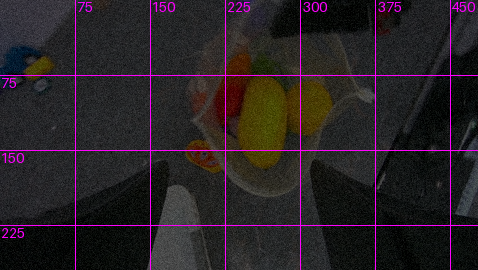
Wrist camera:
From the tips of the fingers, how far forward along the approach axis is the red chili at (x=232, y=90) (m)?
I'd say 0.175m.
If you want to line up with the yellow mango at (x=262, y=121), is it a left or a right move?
Easy: right.
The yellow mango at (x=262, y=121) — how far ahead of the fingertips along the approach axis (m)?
0.117m.
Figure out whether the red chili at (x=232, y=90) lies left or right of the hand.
The red chili at (x=232, y=90)? left.
